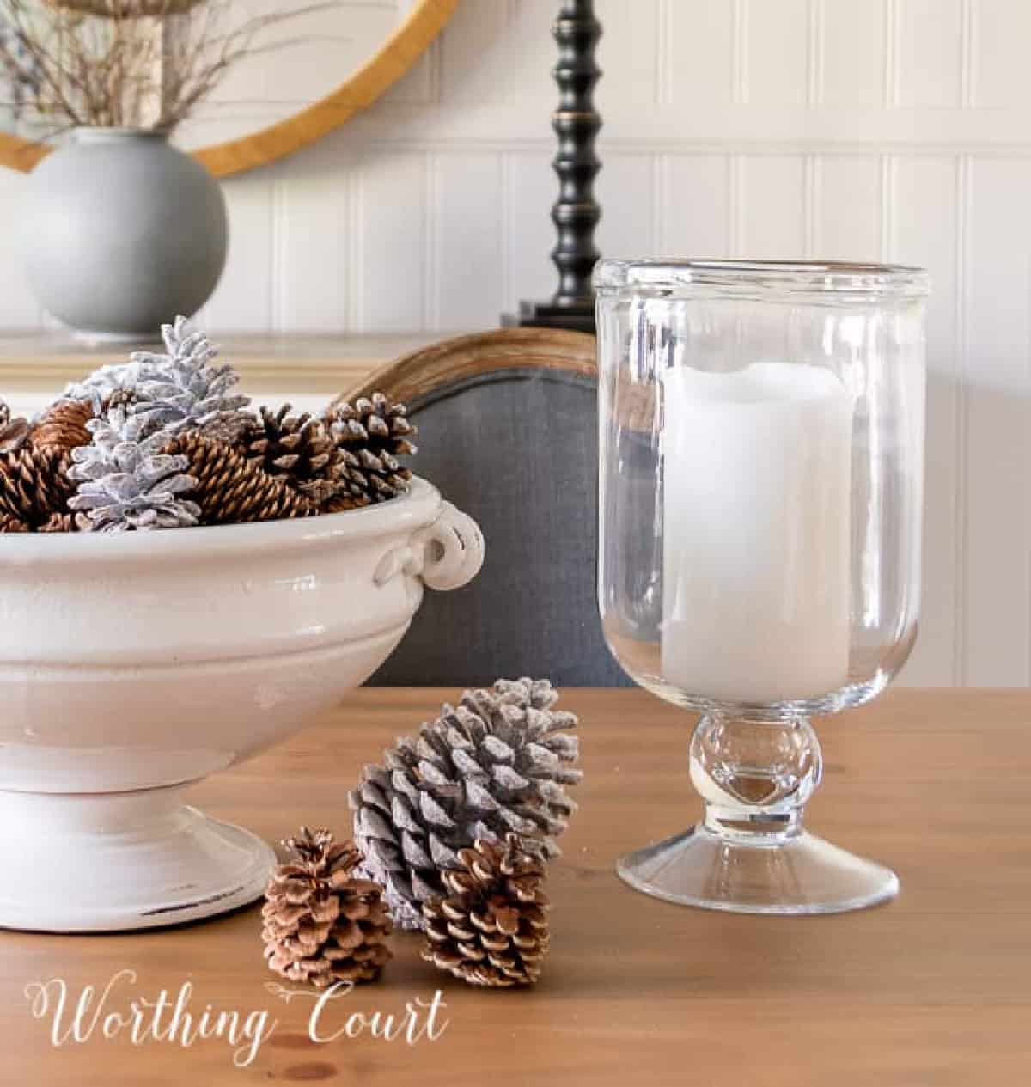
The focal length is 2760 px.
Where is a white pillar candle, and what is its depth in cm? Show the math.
Location: (756, 532)
Edges: (756, 365), (756, 701)
Span in the image = 701 − 365 = 336 px
Physical span ≈ 14.6 cm
Depth = focal length × physical span ÷ span in the image = 2760 × 14.6 ÷ 336 = 119.9 cm
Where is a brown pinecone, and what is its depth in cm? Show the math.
Location: (324, 915)
Edges: (303, 827), (339, 980)
Span in the image = √((339 − 303)² + (980 − 827)²) = 157 px
Physical span ≈ 6.3 cm
Depth = focal length × physical span ÷ span in the image = 2760 × 6.3 ÷ 157 = 110.8 cm
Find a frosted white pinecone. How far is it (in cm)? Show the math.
Location: (466, 790)
Edges: (364, 870), (562, 711)
Span in the image = √((562 − 364)² + (870 − 711)²) = 254 px
Physical span ≈ 10.8 cm
Depth = focal length × physical span ÷ span in the image = 2760 × 10.8 ÷ 254 = 117.4 cm
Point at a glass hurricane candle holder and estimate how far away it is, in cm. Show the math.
Location: (757, 544)
Edges: (757, 266), (757, 907)
Span in the image = 907 − 266 = 641 px
Physical span ≈ 28.1 cm
Depth = focal length × physical span ÷ span in the image = 2760 × 28.1 ÷ 641 = 121.0 cm
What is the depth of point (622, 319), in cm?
123.1
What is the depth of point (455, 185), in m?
2.92
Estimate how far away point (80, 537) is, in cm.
109.7
